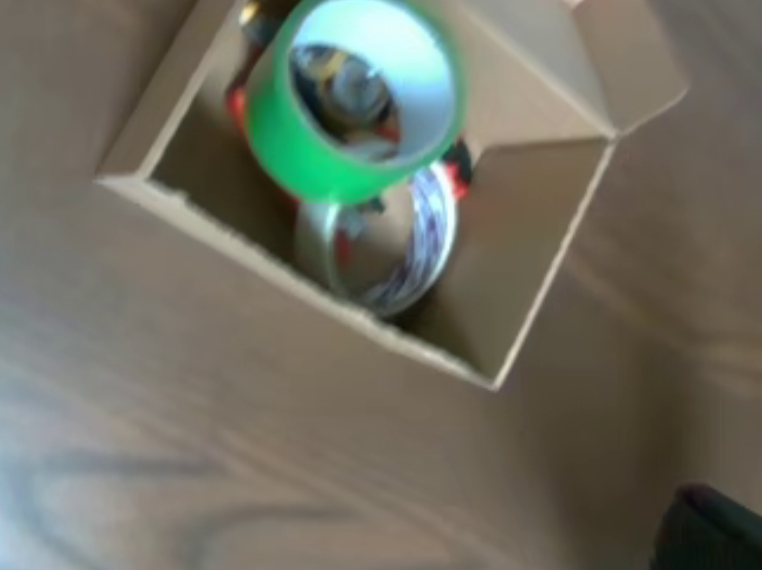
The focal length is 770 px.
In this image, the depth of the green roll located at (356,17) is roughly 33.7 cm.
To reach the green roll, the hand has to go right.
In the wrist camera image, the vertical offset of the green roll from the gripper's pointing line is 1.6 cm up.
